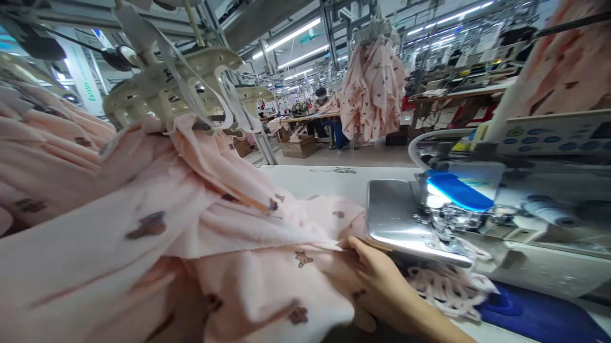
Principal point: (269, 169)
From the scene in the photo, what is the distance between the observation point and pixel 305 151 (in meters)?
2.382

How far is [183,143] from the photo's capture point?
22.2cm

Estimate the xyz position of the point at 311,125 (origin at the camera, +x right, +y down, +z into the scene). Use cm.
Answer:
(76.6, -106.8, 270.6)

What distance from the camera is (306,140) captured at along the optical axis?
2.420 metres

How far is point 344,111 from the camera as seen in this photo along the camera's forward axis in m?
1.582

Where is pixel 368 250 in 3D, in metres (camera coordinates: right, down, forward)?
(0.157, 0.171, 0.236)

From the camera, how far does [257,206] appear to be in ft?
0.894

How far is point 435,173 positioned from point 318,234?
268 mm

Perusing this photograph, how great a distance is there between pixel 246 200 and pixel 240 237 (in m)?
0.076

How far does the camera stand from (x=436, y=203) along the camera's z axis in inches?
8.35

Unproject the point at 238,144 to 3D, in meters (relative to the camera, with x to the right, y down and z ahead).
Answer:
(-0.529, -0.571, 2.590)

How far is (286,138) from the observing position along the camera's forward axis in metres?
2.906

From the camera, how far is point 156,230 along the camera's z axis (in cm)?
15.8

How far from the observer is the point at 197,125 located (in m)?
0.253
